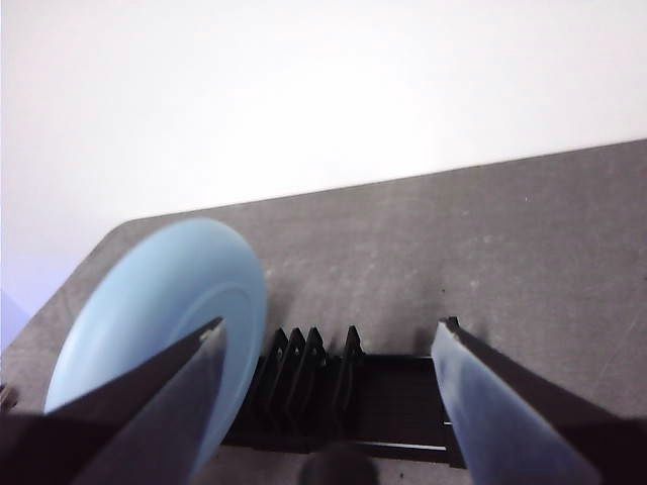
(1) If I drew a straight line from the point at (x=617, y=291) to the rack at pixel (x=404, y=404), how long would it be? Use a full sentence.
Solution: The distance separating the point at (x=617, y=291) and the rack at pixel (x=404, y=404) is roughly 27.2 centimeters.
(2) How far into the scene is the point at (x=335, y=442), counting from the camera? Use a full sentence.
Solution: The distance between the camera and the point at (x=335, y=442) comes out to 46.8 centimeters.
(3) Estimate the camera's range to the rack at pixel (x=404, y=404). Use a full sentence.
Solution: From the lens, the rack at pixel (x=404, y=404) is about 49.4 centimeters away.
